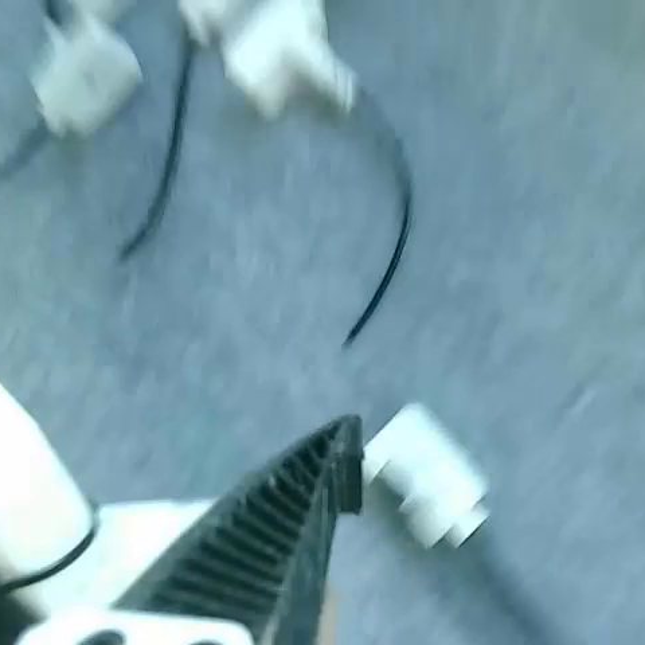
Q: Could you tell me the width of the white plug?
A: about 1.4 in
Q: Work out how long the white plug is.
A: about 2.2 in
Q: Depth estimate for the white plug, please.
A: about 9.7 in
